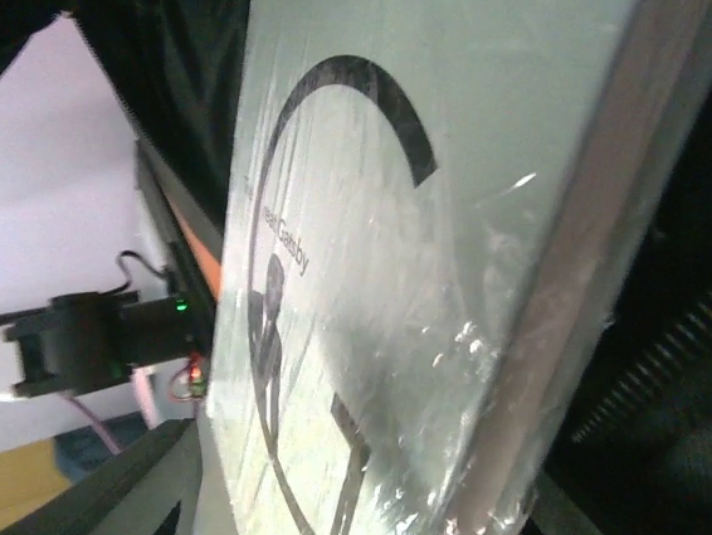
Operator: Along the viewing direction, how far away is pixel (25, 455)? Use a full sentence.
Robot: The distance from the camera to pixel (25, 455) comes out to 113.9 in.
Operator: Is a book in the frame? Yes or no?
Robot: Yes.
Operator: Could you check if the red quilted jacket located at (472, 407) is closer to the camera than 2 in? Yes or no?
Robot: This image doesn't seem to have a red quilted jacket in it.
